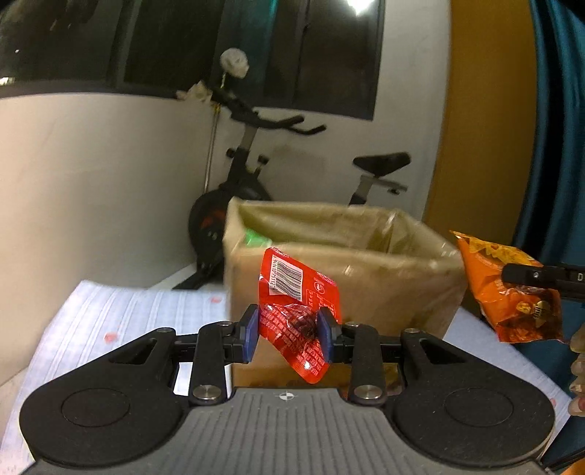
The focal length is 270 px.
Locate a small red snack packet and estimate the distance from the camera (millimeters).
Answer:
[296, 292], 152 millimeters

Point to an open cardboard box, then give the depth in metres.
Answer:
(366, 278), 0.245 metres

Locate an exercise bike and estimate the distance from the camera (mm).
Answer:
(241,183), 1305 mm

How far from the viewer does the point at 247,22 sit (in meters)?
1.49

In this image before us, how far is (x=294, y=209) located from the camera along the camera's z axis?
42.6 cm

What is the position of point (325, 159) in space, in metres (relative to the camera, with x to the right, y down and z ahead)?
(0.199, -0.449, 1.401)

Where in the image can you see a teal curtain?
[559,146]

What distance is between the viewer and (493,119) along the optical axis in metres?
0.56

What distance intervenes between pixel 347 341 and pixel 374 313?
182mm

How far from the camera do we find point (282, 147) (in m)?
1.47

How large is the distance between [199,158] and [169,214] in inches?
15.48

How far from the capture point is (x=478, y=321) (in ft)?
1.80

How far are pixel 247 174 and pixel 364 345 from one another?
127.0 centimetres

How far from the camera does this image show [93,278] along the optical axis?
0.98 meters

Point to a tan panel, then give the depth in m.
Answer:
[486,128], 0.581 m

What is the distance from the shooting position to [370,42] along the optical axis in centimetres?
116.8

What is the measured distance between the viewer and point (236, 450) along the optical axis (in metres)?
0.04

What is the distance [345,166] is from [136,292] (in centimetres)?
117.9

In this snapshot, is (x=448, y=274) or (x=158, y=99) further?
(x=158, y=99)

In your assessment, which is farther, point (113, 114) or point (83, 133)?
point (113, 114)

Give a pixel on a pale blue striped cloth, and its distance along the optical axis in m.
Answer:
[121,314], 0.443 m

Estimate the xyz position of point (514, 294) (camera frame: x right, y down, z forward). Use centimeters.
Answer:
(20.9, 4.7, 18.4)

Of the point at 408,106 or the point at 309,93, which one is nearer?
the point at 408,106
